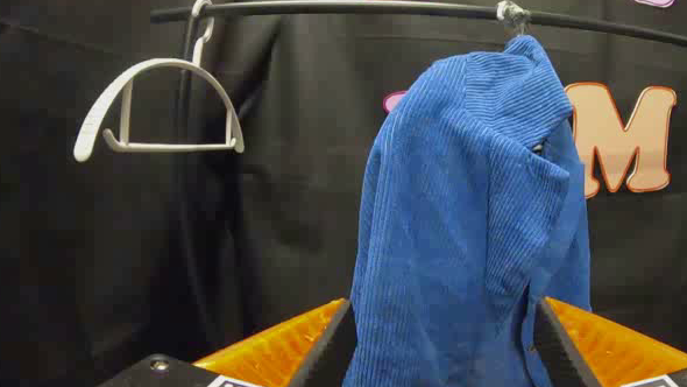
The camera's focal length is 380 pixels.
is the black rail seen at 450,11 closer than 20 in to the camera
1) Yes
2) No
1

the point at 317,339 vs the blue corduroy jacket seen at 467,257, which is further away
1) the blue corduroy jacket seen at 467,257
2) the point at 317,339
1

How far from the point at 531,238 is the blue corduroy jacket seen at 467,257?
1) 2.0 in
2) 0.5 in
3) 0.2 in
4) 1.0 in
1

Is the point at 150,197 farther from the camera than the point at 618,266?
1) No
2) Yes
1

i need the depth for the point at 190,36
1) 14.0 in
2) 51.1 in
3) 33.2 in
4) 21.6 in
1

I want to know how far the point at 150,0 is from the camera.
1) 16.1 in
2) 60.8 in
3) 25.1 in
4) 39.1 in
1

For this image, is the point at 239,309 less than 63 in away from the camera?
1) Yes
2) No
1

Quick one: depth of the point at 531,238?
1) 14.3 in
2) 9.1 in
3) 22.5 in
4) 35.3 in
2

